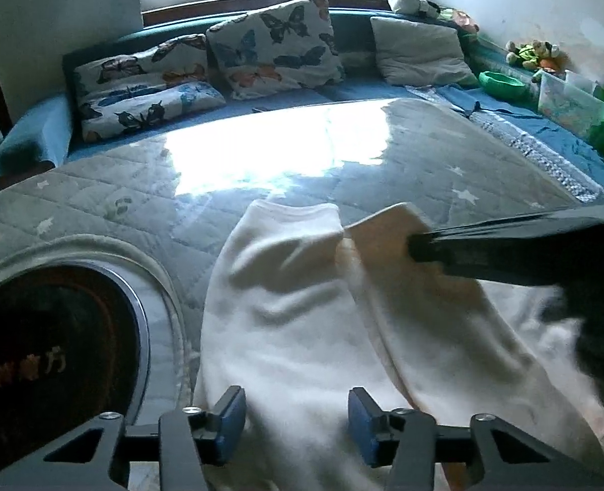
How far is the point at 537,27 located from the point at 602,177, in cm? 111.1 centimetres
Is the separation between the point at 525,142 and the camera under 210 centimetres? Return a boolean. True
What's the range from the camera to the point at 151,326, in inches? 9.3 inches
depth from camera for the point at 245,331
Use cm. 20.9 centimetres
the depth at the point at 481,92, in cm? 167.0 centimetres
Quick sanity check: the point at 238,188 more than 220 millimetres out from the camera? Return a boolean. True
